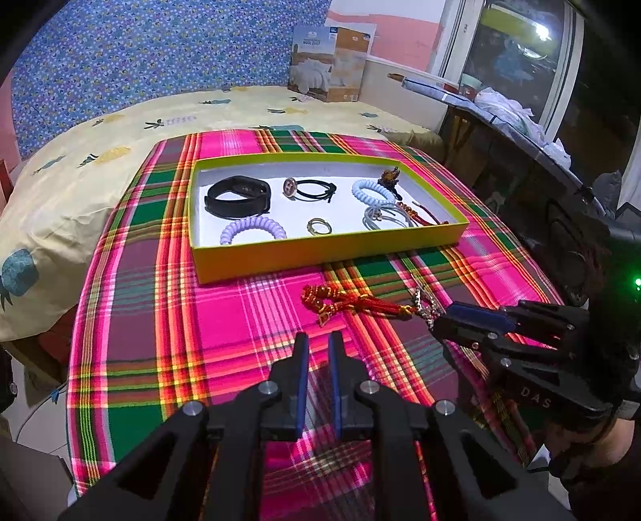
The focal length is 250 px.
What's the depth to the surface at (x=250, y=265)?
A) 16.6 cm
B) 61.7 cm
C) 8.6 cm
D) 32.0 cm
A)
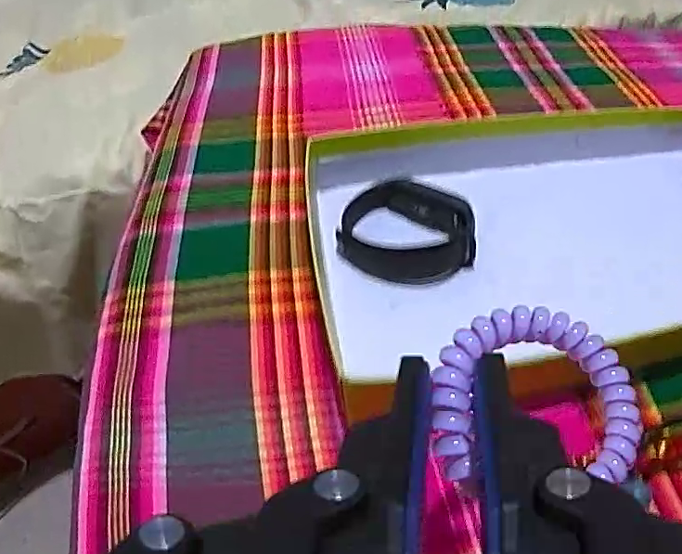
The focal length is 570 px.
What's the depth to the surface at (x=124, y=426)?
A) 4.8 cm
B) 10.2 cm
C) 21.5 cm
C)
